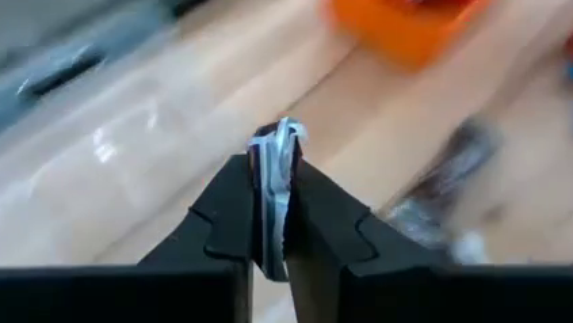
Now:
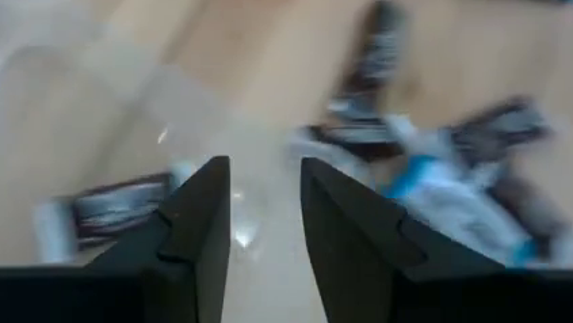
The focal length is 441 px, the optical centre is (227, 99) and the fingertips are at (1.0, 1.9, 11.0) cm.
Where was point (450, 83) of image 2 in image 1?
[548, 221]
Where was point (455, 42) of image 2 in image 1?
[563, 186]
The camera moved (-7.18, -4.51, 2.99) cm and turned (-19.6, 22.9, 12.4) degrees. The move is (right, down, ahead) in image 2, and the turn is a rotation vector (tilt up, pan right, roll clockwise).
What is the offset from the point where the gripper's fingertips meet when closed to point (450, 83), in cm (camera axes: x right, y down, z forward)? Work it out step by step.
Same point in image 1: (548, 221)
Lens distortion: small
Without the rotation = (548, 221) rotated by (19.6, -22.9, -12.4) degrees = (328, 17)
Disparity in x = 328 - 450 = -122 px
Pixels from centre = 328 - 227 = 101 px
Depth = (focal length * move right - pixels from centre * move ahead) / disparity = (441 * (-7.18) - 101 * 2.99) / (-122) = (-3166.38 - 301.99) / (-122) = -3468.37 / (-122) = 28.4 cm
Right of the camera = (x - centre x) * depth / focal length = (450 - 227) * 28.4 / 441 = 14.4 cm
Down from the camera = (y - centre y) * depth / focal length = (83 - 99) * 28.4 / 441 = -1.0 cm
Offset = (right, down, depth) - fingertips = (14.4, -1.0, 28.4) - (1.0, 1.9, 11.0) = (13.4, -2.9, 17.4) cm
Between the fingers? no
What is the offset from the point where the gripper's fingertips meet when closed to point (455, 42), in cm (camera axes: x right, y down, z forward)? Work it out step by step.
Same point in image 1: (563, 186)
Lens distortion: small
Without the rotation = (563, 186) rotated by (19.6, -22.9, -12.4) degrees = (337, -14)
Disparity in x = 337 - 455 = -118 px
Pixels from centre = 337 - 227 = 110 px
Depth = (focal length * move right - pixels from centre * move ahead) / disparity = (441 * (-7.18) - 110 * 2.99) / (-118) = (-3166.38 - 328.9) / (-118) = -3495.28 / (-118) = 29.6 cm
Right of the camera = (x - centre x) * depth / focal length = (455 - 227) * 29.6 / 441 = 15.3 cm
Down from the camera = (y - centre y) * depth / focal length = (42 - 99) * 29.6 / 441 = -3.8 cm
Offset = (right, down, depth) - fingertips = (15.3, -3.8, 29.6) - (1.0, 1.9, 11.0) = (14.3, -5.7, 18.6) cm
Between the fingers? no
